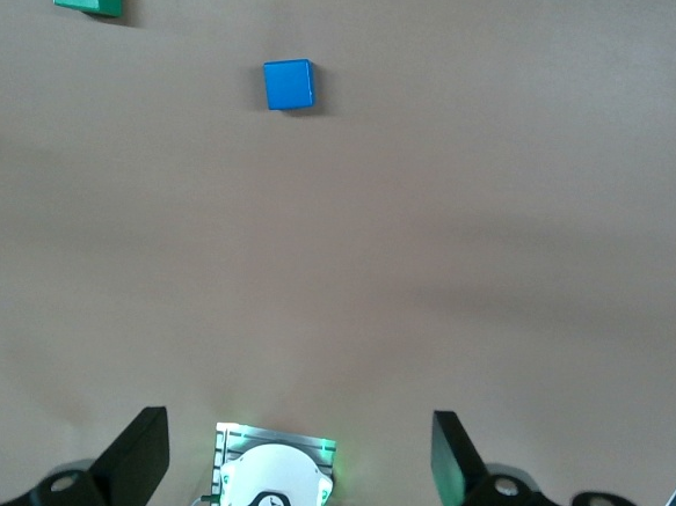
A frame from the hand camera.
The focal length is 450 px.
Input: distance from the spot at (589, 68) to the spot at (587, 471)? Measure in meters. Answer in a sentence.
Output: The straight-line distance between the spot at (589, 68) and the spot at (587, 471) is 0.633 m.
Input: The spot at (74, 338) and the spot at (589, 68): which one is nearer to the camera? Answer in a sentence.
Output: For the spot at (74, 338) versus the spot at (589, 68), closer to the camera is the spot at (589, 68).
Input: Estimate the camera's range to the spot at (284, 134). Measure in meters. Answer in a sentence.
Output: The estimated depth of the spot at (284, 134) from the camera is 0.559 m.
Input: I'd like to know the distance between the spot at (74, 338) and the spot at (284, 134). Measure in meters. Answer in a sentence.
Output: The vector from the spot at (74, 338) to the spot at (284, 134) has a length of 0.447 m.
